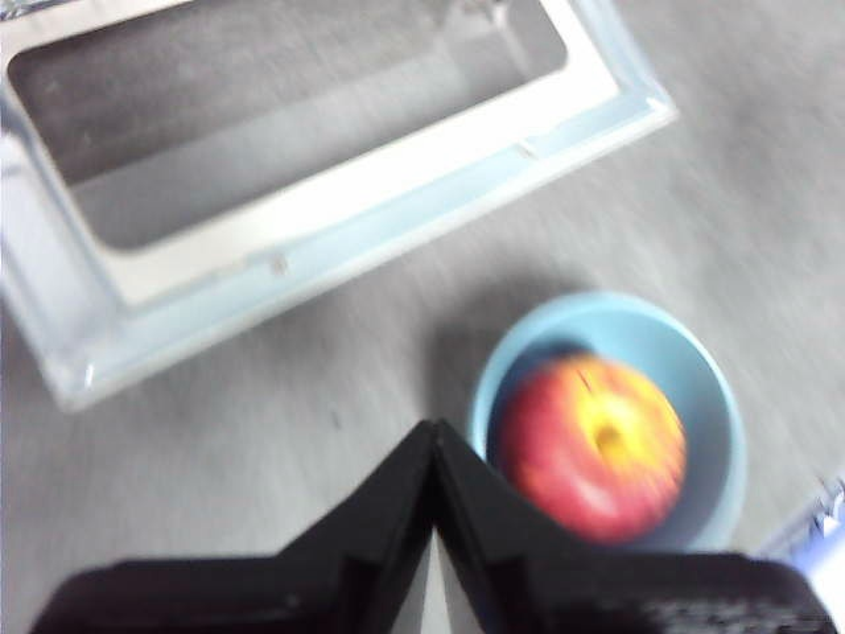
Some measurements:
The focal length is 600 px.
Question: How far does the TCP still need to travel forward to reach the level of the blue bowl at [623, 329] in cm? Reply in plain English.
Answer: About 15.0 cm along the axis.

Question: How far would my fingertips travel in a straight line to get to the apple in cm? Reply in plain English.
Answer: Approximately 12.7 cm.

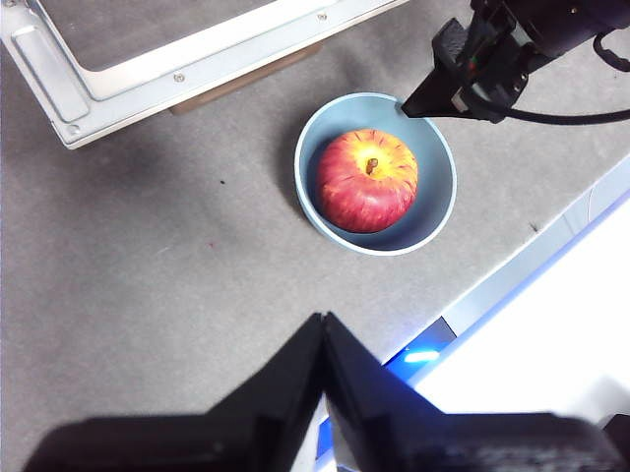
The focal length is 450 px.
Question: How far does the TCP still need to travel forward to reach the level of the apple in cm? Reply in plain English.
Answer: About 19.7 cm along the axis.

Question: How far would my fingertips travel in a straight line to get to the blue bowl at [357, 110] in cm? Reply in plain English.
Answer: Approximately 25.2 cm.

